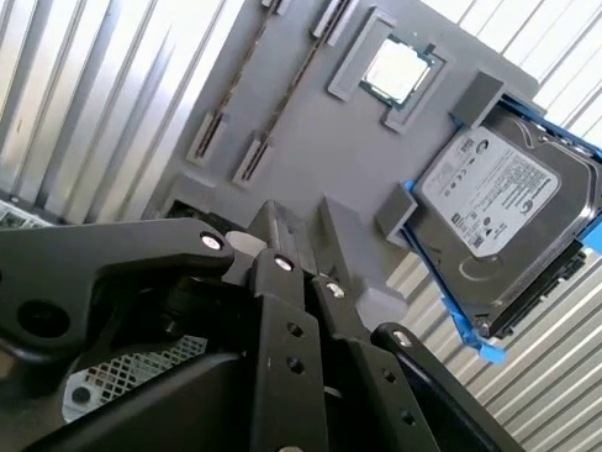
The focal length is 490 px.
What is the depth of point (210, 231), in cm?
11.5
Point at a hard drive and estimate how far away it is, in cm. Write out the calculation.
Location: (510, 195)
Edges: (448, 289), (563, 141)
Size in the image = √((563 - 448)² + (289 - 141)²) = 187 px
Real size ≈ 10.1 cm
Distance = focal length × real size / size in the image = 490 × 10.1 / 187 = 26.5 cm
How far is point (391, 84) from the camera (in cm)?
32.6
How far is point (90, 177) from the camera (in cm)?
37.1
